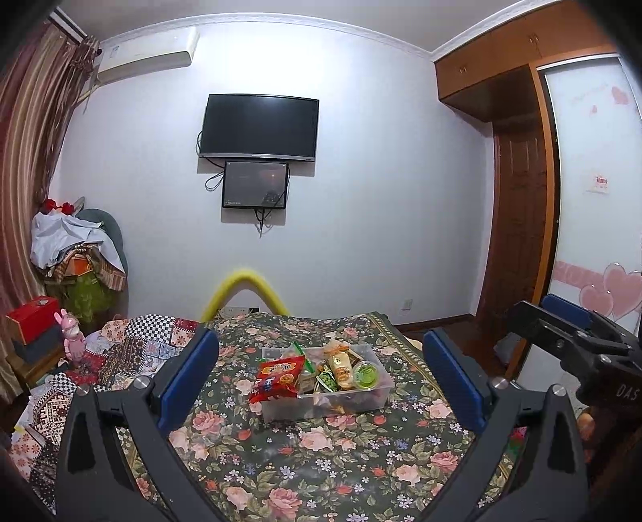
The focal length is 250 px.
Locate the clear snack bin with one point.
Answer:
[327,386]

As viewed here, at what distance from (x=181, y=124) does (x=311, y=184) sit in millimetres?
995

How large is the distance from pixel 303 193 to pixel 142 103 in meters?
1.405

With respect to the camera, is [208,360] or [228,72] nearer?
[208,360]

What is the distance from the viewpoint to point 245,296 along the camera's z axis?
5.244 feet

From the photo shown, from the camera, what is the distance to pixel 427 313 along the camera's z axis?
6.751 ft

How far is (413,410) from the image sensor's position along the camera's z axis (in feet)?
1.374

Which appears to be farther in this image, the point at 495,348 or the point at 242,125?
the point at 495,348

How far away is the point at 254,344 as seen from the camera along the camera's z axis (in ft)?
2.137

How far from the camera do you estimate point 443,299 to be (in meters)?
2.079

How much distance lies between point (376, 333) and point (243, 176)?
3.764 feet

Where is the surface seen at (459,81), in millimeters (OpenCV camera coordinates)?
(1089, -1410, 1343)

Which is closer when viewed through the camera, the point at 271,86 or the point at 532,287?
the point at 271,86

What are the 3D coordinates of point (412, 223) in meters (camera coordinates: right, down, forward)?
(0.701, -0.276, 1.810)

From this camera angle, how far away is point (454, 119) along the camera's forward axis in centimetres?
172.4

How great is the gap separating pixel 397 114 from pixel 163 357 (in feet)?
6.856

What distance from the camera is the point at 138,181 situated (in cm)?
125.5

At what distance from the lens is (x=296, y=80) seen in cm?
137.1
